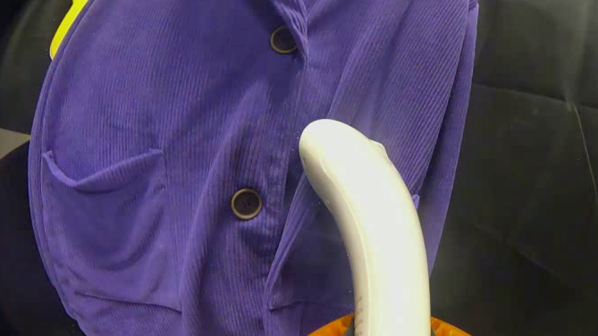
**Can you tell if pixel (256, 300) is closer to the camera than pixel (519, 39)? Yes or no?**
yes

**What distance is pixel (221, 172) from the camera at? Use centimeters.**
18.5 cm

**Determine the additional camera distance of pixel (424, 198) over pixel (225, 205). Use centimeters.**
4.4 cm

